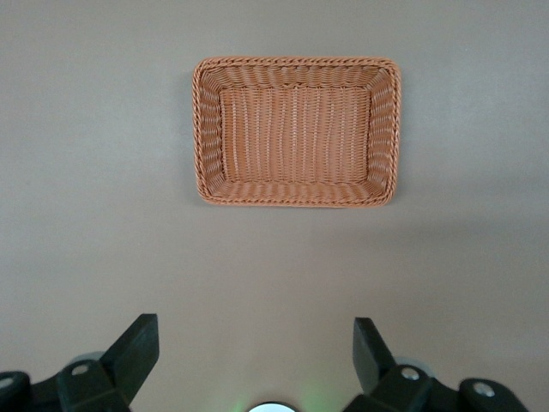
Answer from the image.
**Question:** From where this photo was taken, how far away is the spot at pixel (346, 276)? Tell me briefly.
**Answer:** The spot at pixel (346, 276) has a depth from the camera of 0.660 m.

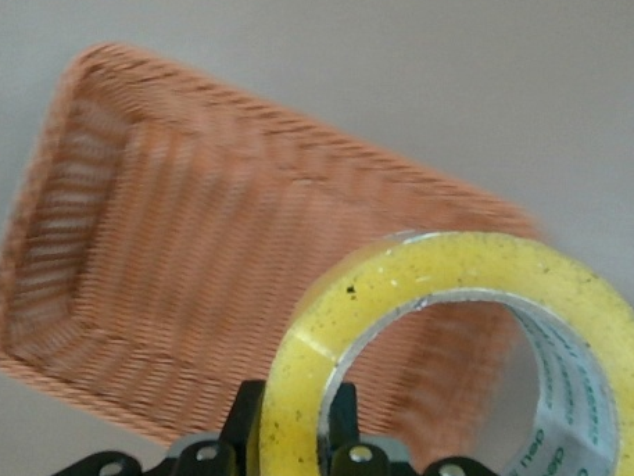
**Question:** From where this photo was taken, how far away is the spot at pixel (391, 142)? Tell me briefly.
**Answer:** The spot at pixel (391, 142) has a depth from the camera of 0.410 m.

